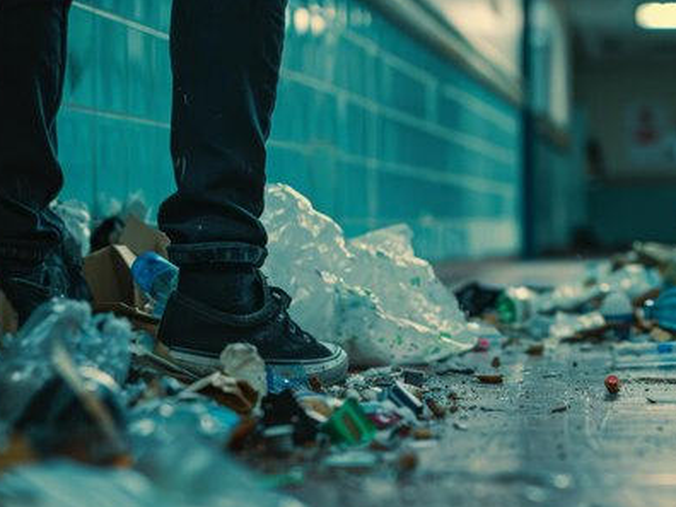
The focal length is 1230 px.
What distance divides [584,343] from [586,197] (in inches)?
518

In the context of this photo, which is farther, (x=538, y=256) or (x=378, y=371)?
(x=538, y=256)

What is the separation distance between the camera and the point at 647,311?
290cm

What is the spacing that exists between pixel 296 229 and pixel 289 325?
0.62m

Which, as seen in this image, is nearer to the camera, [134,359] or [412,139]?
[134,359]

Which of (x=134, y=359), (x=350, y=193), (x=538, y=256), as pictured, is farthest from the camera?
(x=538, y=256)

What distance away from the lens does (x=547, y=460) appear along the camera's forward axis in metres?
1.20

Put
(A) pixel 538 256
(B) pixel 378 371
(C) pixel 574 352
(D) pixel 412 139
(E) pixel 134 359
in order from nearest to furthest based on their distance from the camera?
(E) pixel 134 359
(B) pixel 378 371
(C) pixel 574 352
(D) pixel 412 139
(A) pixel 538 256

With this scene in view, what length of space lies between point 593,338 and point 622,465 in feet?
5.03

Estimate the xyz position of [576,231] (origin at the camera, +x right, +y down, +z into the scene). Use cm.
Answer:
(248, -23, 1272)

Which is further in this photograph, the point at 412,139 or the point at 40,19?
the point at 412,139

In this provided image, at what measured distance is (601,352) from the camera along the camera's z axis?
2.40 meters

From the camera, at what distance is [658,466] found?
116 centimetres

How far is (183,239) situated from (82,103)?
739 mm

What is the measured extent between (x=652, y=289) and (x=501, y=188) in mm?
4569

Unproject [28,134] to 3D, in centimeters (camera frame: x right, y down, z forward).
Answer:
(-40, -16, 162)

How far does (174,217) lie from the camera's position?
153 centimetres

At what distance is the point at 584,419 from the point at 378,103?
2.72 m

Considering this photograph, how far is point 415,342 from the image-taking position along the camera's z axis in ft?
7.12

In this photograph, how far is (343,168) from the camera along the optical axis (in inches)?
143

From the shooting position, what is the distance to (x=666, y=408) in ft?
5.12

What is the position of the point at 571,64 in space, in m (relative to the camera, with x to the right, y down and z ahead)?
(2.61, -2.13, 13.67)

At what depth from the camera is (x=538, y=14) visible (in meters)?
9.61
